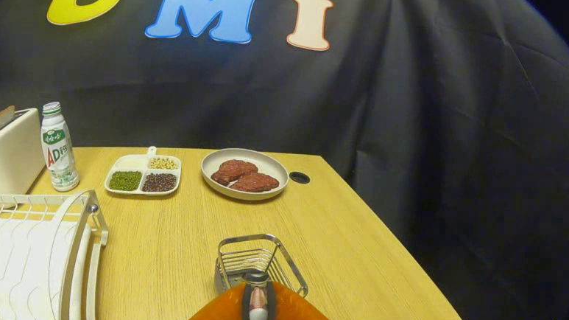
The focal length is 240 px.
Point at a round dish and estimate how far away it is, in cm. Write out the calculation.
Pixel: (268, 165)
Opposite edges: (201, 165), (286, 184)
Apparent size = √((286 - 201)² + (184 - 165)²) = 87 px
Real size ≈ 20.9 cm
Distance = focal length × real size / apparent size = 240 × 20.9 / 87 = 57.7 cm
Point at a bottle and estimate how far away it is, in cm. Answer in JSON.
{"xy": [65, 165], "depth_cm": 34.9}
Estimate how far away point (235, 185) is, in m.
0.51
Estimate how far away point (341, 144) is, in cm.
96.2
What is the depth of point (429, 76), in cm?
62.7
